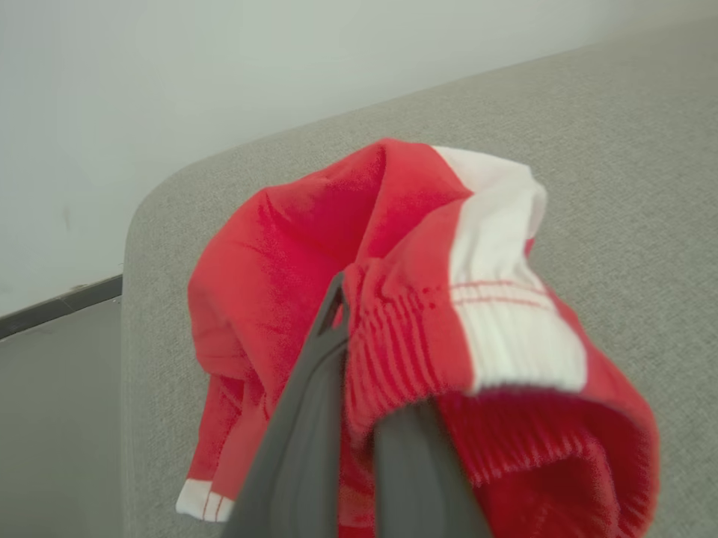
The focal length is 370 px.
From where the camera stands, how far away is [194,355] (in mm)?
198

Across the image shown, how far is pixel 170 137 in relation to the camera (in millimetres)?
539

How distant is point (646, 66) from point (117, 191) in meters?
0.680

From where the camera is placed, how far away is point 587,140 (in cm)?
27.6

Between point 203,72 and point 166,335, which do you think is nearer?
point 166,335

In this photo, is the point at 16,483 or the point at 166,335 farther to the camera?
the point at 16,483

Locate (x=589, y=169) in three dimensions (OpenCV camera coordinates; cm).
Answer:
(15.5, -6.7, 25.6)

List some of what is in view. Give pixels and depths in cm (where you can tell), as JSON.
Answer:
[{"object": "red garment", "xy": [309, 225]}, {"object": "grey seat", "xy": [683, 187], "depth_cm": 24.0}]

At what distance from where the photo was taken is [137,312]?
0.231 metres

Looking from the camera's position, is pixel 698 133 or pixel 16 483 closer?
pixel 698 133

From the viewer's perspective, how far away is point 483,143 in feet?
0.929

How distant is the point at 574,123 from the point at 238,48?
432mm

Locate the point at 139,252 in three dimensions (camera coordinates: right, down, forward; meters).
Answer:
(-0.164, -0.012, 0.267)

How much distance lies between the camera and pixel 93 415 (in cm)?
54.2

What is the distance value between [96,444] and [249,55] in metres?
0.603

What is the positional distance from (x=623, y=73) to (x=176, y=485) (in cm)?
44.5

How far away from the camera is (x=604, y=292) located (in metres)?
0.197

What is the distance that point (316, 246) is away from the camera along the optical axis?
0.561 ft
